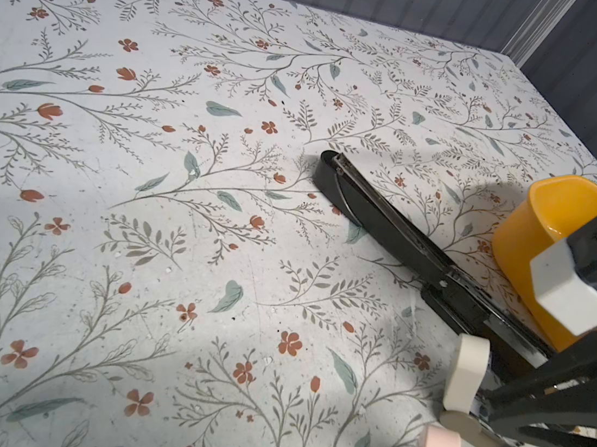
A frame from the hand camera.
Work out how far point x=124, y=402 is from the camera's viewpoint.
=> approx. 18.6 centimeters
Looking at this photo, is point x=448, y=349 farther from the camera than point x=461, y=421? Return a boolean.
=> true
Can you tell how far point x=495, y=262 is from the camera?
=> approx. 36.3 centimeters
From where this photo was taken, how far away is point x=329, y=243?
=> approx. 30.0 centimeters
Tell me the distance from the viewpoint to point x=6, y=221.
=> approx. 22.1 centimeters
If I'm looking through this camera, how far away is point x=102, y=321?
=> approx. 20.6 centimeters
